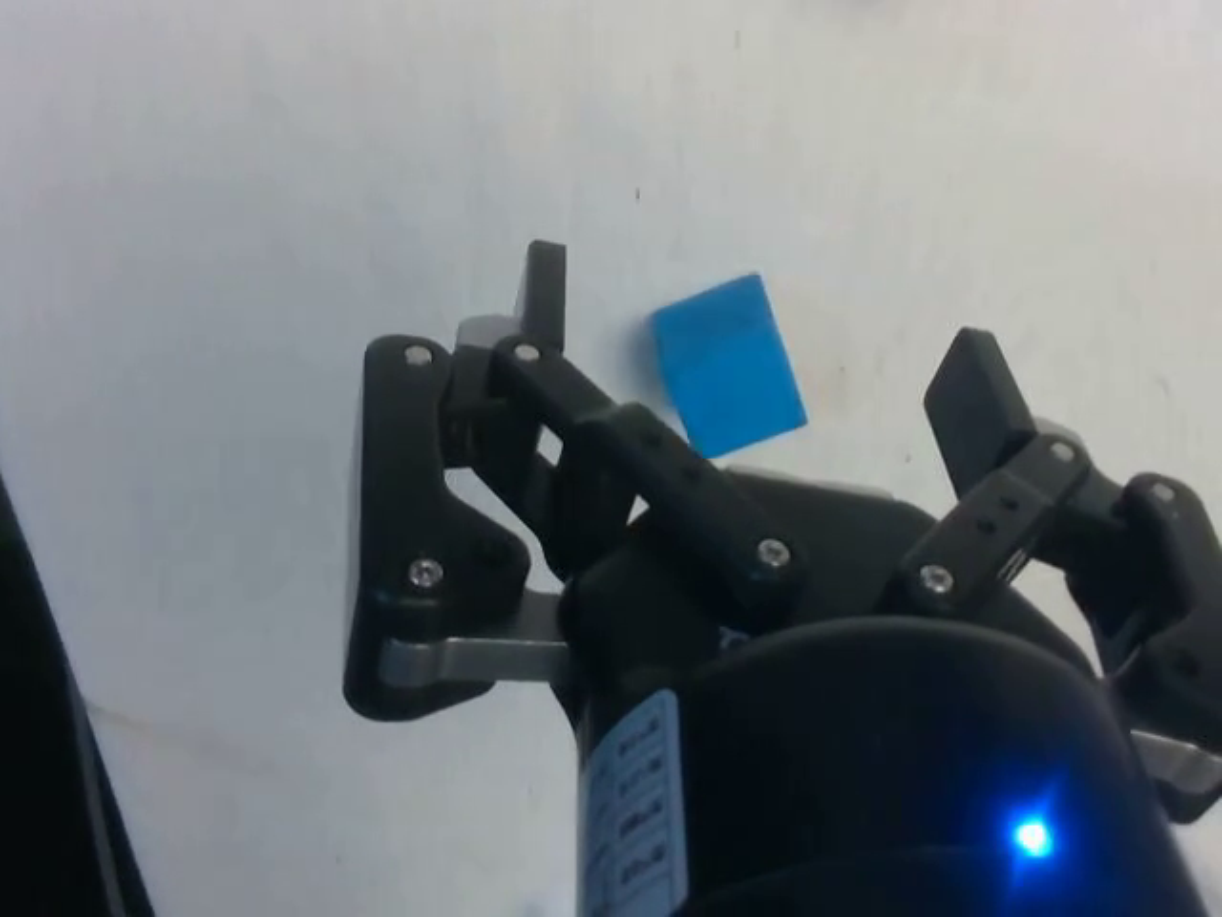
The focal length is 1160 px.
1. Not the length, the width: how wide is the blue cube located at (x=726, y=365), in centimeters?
Approximately 5 centimeters
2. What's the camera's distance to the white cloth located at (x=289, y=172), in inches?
Approximately 18 inches
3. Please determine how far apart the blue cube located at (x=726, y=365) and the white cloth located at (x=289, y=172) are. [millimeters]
Approximately 191 millimeters
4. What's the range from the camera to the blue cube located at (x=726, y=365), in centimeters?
Approximately 46 centimeters
